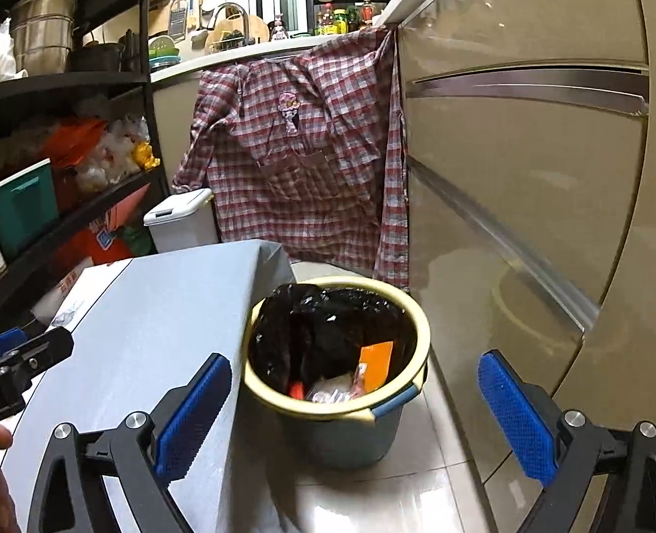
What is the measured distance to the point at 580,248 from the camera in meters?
0.17

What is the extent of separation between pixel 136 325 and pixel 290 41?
944mm

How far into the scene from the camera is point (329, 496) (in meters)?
0.44

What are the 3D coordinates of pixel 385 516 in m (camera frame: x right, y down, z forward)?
(0.089, 0.434, 0.392)

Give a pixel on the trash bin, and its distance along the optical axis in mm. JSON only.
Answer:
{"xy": [406, 309], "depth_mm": 456}

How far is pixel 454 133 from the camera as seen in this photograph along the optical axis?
39.0cm

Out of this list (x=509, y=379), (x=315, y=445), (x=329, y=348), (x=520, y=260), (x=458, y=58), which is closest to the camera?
(x=509, y=379)

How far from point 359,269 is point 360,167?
40.3 cm

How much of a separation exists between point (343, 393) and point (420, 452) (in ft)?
0.64

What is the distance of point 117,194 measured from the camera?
0.73m

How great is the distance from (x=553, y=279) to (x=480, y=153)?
186mm

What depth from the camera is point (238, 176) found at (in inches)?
41.56

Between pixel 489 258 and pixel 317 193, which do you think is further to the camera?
pixel 317 193

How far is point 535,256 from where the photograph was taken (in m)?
0.24

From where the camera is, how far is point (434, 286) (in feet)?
1.89

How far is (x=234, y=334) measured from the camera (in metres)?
0.40

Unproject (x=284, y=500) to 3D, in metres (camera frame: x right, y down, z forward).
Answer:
(-0.089, 0.426, 0.436)

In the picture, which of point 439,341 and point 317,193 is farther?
point 317,193
